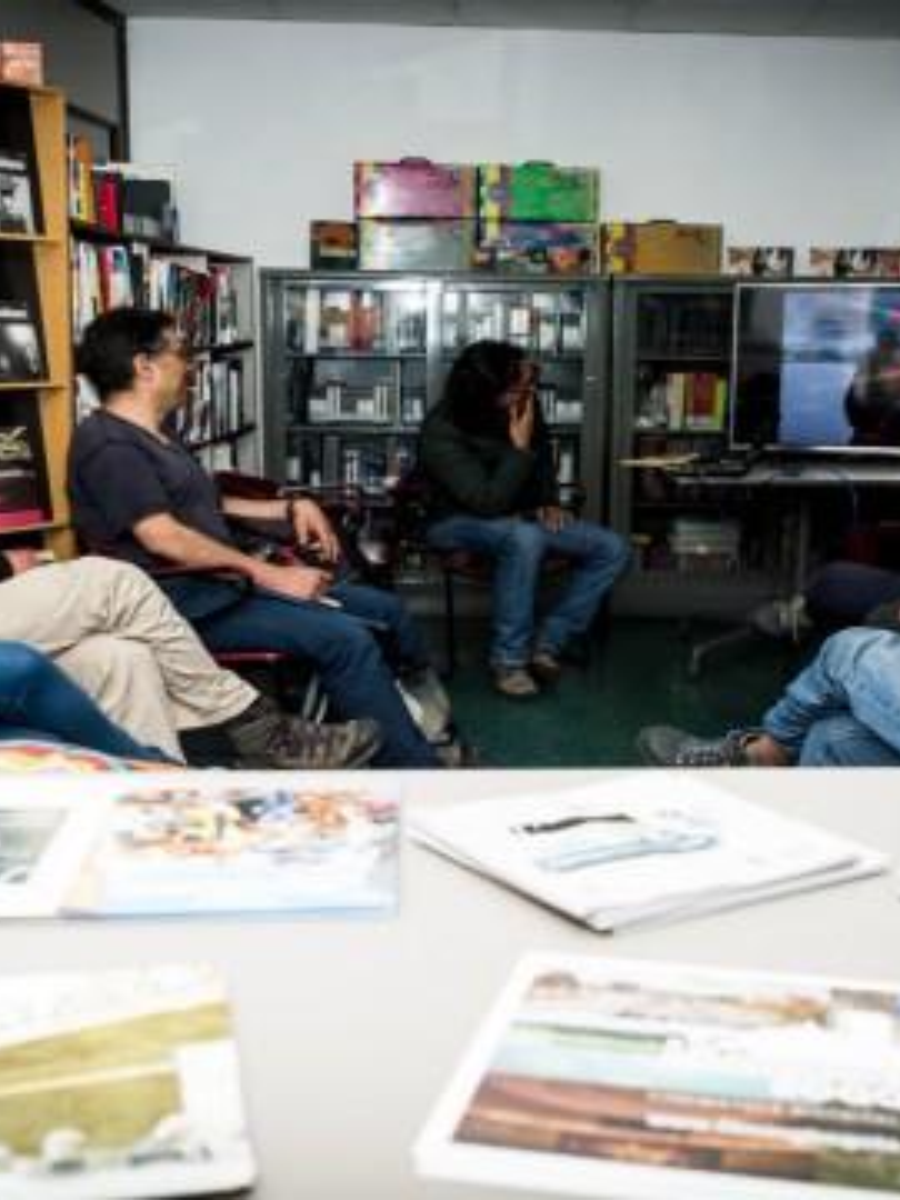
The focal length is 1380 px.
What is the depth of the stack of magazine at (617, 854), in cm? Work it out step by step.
Edge pixels: (407, 827), (884, 866)
Physical size ≈ 31.8 cm
Size in the image = √((884 − 407)² + (866 − 827)²) = 479 px
Depth = focal length × physical size ÷ size in the image = 1380 × 31.8 ÷ 479 = 91.6 cm
